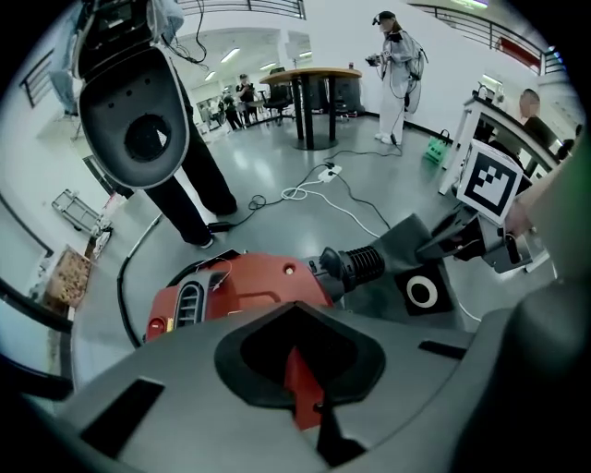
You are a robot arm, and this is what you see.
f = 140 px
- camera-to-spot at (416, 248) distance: 19.0 cm
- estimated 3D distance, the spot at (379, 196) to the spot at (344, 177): 29.5 cm
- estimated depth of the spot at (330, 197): 85.2 cm
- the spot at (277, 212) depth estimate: 82.2 cm
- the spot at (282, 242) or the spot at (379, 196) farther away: the spot at (379, 196)
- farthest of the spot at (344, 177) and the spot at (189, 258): the spot at (344, 177)
